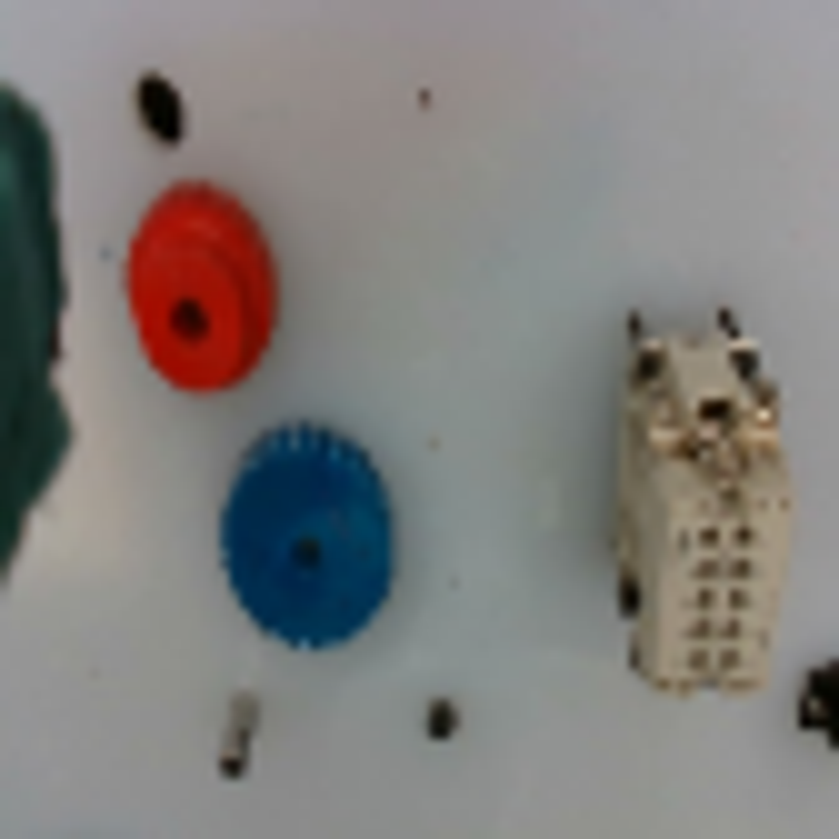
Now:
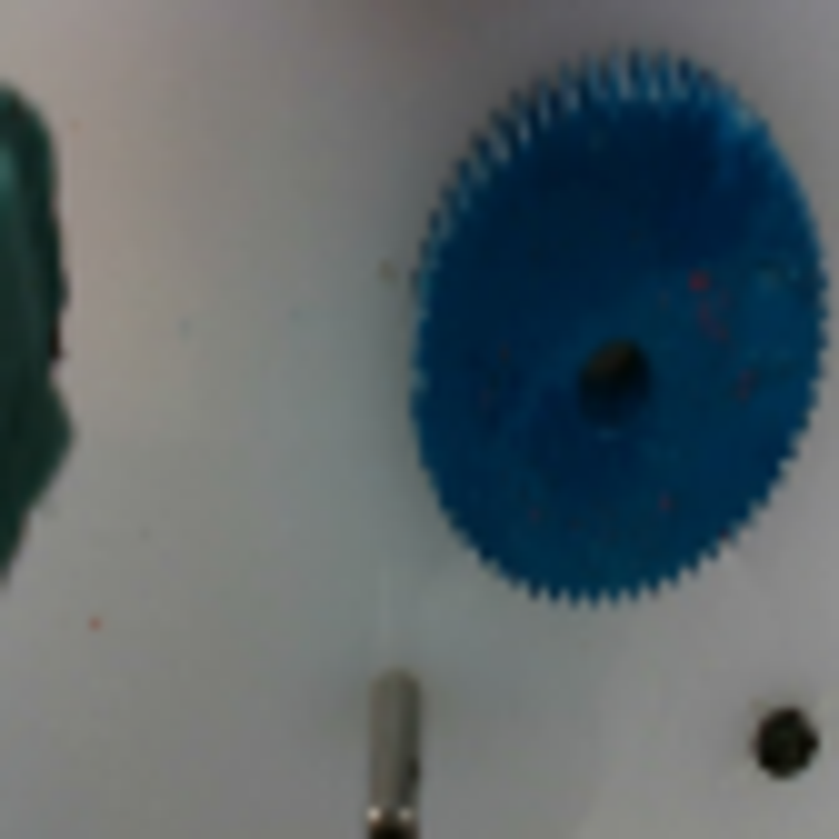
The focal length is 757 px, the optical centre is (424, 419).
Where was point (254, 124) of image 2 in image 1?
out of view
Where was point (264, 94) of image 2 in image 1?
out of view
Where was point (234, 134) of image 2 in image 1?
out of view
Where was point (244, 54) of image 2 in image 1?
out of view
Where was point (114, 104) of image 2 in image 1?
out of view
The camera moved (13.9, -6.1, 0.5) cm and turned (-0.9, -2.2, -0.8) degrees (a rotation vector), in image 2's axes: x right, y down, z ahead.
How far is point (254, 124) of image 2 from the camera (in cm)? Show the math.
Match in image 1: out of view, so can't triangulate
Depth ≈ 20.2 cm
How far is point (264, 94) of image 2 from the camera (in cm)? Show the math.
Match in image 1: out of view, so can't triangulate
Depth ≈ 19.9 cm
